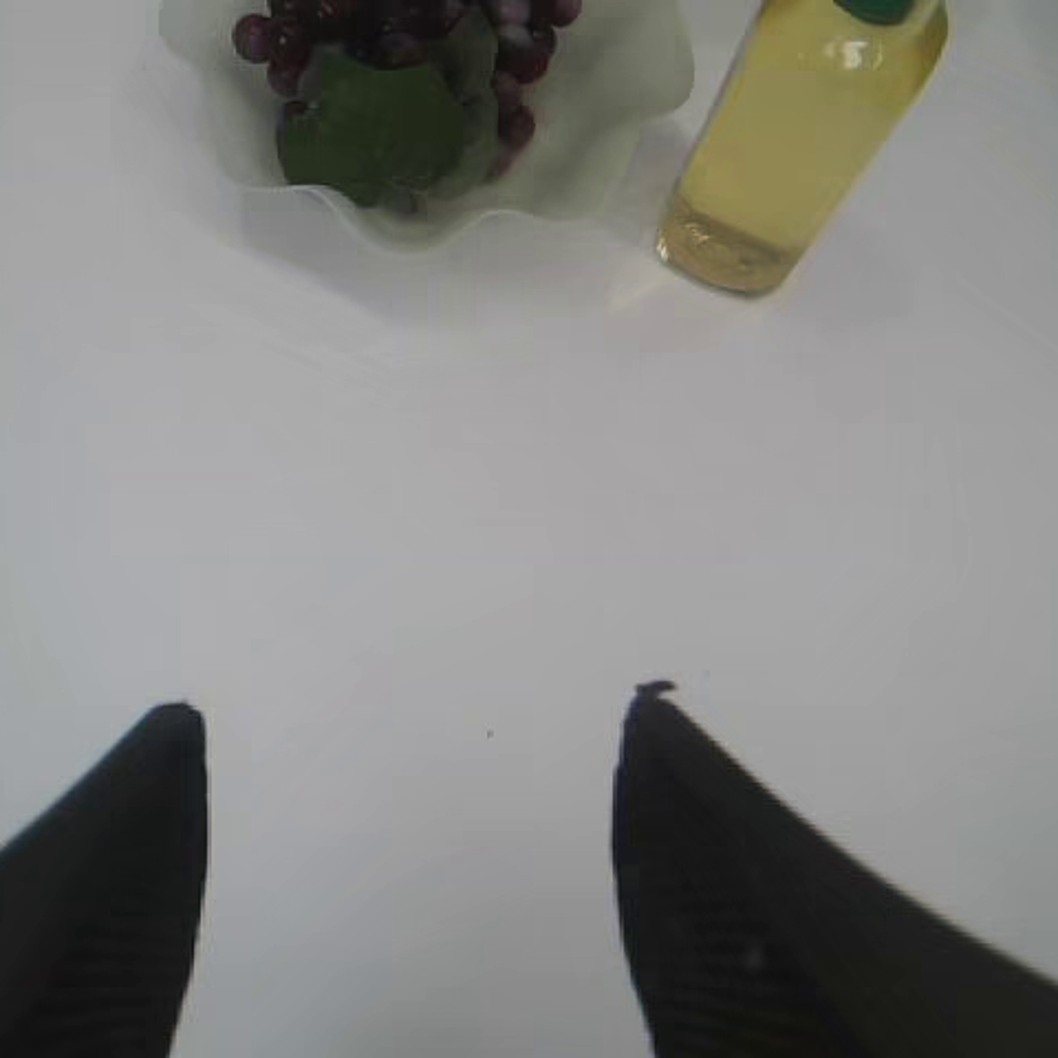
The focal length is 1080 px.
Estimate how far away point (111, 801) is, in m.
0.094
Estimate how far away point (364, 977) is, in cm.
36.6
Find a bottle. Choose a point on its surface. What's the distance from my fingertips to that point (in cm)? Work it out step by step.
Where the fingertips would meet: pixel (413, 779), depth ~ 12.0 cm
Bottle: pixel (803, 135), depth ~ 38.2 cm
Forward = object depth - fingertip depth = 38.2 - 12.0 = 26.2 cm
Right of the fingertips ~ 14.1 cm
Down from the fingertips ~ -15.7 cm
Distance = sqrt(forward**2 + right**2 + down**2) = sqrt(26.2**2 + 14.1**2 + (-15.7)**2) = 33.6 cm
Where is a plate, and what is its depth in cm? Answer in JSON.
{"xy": [613, 135], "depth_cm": 44.3}
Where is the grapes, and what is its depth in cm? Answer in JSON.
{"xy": [406, 36], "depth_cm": 41.9}
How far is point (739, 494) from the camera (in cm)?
43.4
